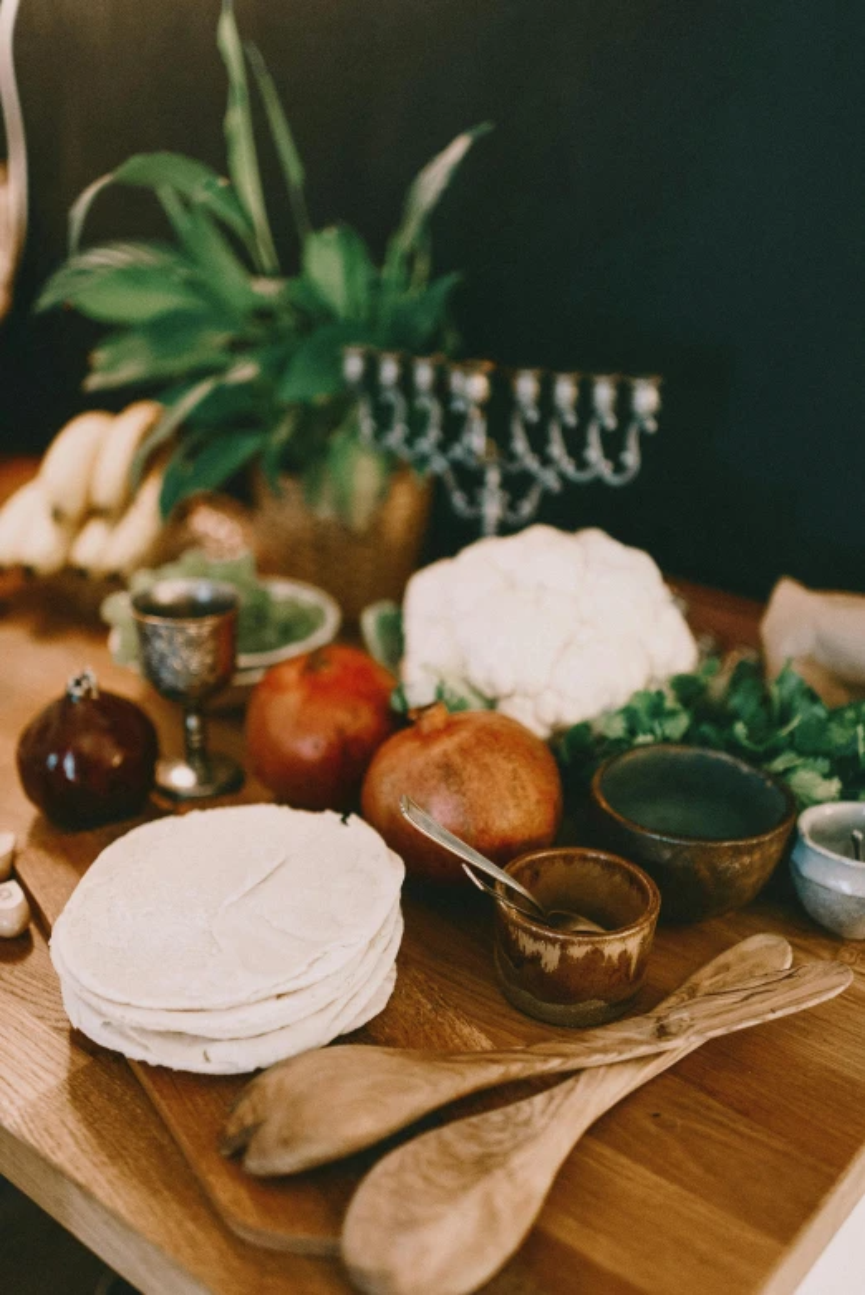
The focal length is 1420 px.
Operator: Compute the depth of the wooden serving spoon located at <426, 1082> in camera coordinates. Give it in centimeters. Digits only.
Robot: 58.2
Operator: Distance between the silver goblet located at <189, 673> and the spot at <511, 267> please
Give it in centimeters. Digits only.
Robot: 40.8
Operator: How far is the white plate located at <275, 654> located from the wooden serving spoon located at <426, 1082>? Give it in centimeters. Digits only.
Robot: 40.2
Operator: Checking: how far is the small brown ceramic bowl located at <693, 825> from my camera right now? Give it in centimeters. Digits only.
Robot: 74.7
